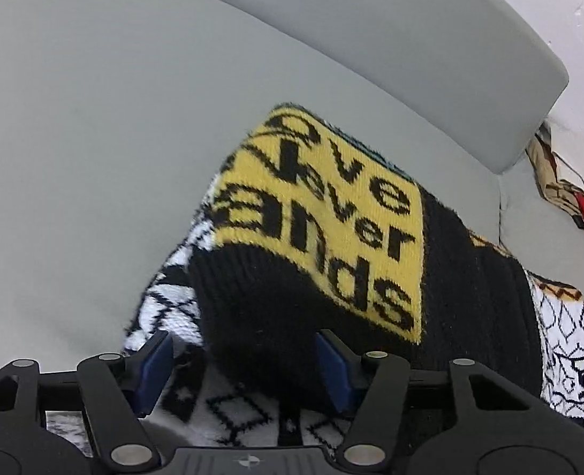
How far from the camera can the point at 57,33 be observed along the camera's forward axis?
1.027ft

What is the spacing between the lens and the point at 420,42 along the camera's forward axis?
52.2 centimetres

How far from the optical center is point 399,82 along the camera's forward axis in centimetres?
55.5

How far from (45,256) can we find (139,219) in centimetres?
7.1

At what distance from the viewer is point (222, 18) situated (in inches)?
18.02

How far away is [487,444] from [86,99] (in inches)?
13.58

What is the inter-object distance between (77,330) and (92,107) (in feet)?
0.62

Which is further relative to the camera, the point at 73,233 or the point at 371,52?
the point at 371,52

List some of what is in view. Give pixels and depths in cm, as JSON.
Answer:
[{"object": "backrest", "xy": [328, 6], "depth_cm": 50.2}]

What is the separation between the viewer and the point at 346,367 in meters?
0.11

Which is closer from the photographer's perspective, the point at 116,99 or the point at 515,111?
the point at 116,99

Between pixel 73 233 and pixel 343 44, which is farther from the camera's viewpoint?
pixel 343 44

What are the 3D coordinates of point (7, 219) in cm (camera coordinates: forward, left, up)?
(20.6, 17.9, 1.3)

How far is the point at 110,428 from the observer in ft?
0.21

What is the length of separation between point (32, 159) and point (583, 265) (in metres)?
0.68

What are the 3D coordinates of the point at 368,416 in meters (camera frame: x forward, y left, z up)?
(0.073, -0.016, -0.035)

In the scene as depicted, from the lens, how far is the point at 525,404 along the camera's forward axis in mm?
74

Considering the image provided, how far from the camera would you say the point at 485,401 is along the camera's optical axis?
0.278 ft
